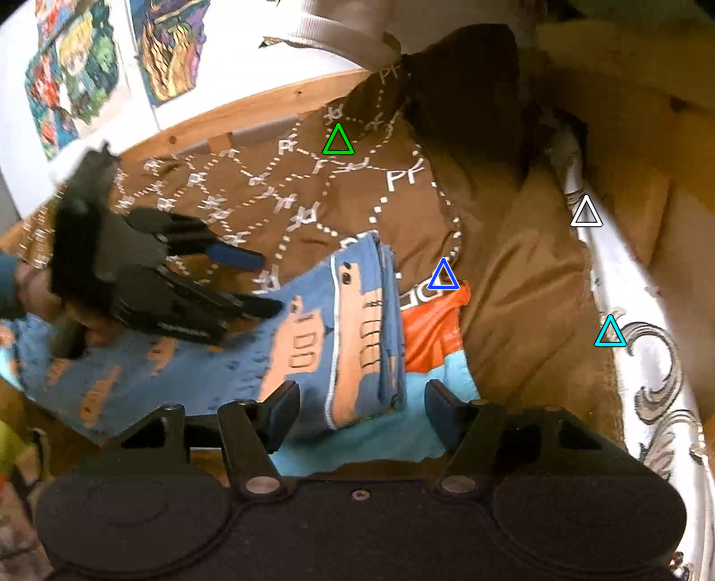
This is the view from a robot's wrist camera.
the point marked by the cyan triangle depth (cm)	16.2
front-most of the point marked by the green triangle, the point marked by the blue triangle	point marked by the blue triangle
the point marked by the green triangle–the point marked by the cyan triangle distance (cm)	36.9
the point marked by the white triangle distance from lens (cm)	21.2
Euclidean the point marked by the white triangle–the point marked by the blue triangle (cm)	13.6
